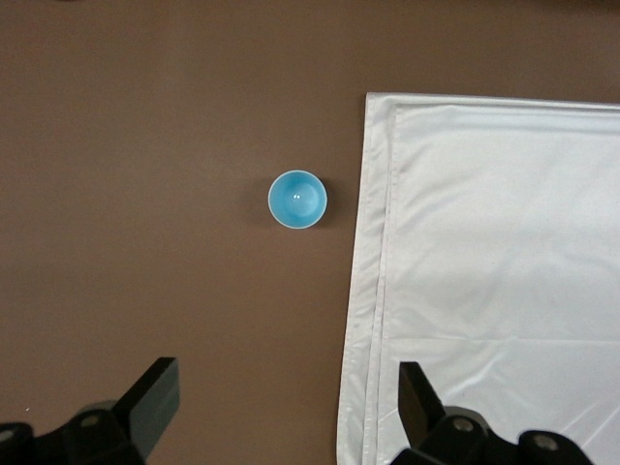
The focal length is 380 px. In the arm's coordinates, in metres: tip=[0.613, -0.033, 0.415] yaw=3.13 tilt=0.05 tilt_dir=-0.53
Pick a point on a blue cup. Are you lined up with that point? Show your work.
Blue cup: pixel (297, 194)
Going straight down, the gripper lands at: (318, 259)
Gap right in the picture ≈ -0.030 m
Gap up in the picture ≈ 0.101 m
Picture right, in the arm's axes = (cos(yaw), sin(yaw)) = (cos(3.13), sin(3.13)) = (-1.000, 0.012)
Picture up, in the arm's axes = (-sin(yaw), cos(yaw)) = (-0.012, -1.000)
Move = gap right · picture right + gap up · picture up = -0.030 · (-1.000, 0.012) + 0.101 · (-0.012, -1.000) = (0.029, -0.101) m
Goal = tip + move = (0.613, -0.033) + (0.029, -0.101) = (0.642, -0.134) m
Length of the move = √(0.029² + (-0.101)²) = 0.105 m
Lined up (within 0.02 m)? 0.105 ≥ 0.02, so no
